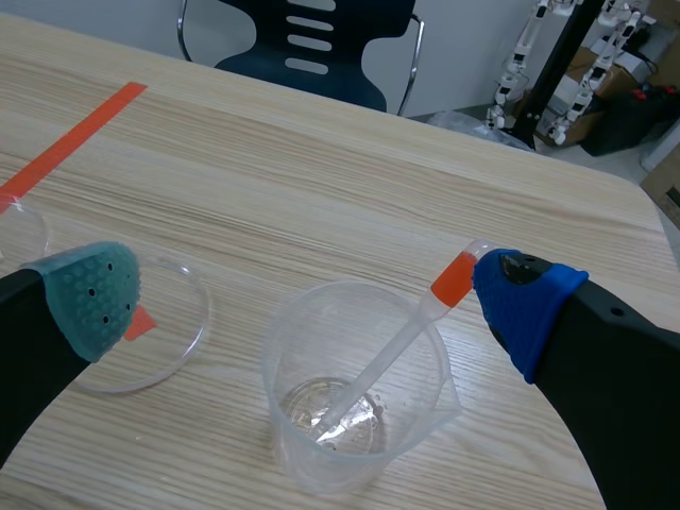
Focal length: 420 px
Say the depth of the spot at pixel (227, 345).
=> 25.8 centimeters
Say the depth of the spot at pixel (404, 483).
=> 22.4 centimeters
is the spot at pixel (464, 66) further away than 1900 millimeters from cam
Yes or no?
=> no
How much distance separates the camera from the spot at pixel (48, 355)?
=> 8.2 centimeters
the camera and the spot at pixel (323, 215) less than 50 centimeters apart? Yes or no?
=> yes
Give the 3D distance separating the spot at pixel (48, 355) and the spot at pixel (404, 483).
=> 19.9 centimeters
